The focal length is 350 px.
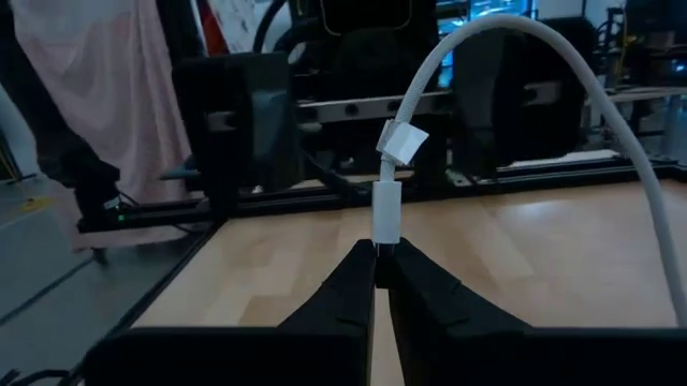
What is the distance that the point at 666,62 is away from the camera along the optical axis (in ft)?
11.757

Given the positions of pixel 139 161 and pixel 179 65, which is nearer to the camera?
pixel 179 65

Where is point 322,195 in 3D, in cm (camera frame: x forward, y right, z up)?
(63.6, -4.2, -0.4)

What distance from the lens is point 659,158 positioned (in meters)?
0.575

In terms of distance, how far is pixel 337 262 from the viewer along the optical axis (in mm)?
441

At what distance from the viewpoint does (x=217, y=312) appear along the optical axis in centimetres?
37.4

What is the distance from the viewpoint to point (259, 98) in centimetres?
14.6

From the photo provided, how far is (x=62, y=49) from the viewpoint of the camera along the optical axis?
2.325 metres

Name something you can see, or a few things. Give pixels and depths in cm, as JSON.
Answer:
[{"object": "USB", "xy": [388, 204], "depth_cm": 10.0}]

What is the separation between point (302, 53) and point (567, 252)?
0.369 m

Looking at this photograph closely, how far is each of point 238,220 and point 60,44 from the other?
262.9cm

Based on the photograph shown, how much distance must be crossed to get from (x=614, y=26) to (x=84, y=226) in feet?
16.594

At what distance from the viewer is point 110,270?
2.689 meters

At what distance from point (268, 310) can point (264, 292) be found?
3.8 centimetres

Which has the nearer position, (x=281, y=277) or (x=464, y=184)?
(x=281, y=277)

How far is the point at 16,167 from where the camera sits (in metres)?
4.153

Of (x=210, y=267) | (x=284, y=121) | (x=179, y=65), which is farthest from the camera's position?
(x=210, y=267)

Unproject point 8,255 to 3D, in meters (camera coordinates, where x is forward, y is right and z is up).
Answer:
(3.169, -3.107, -0.572)
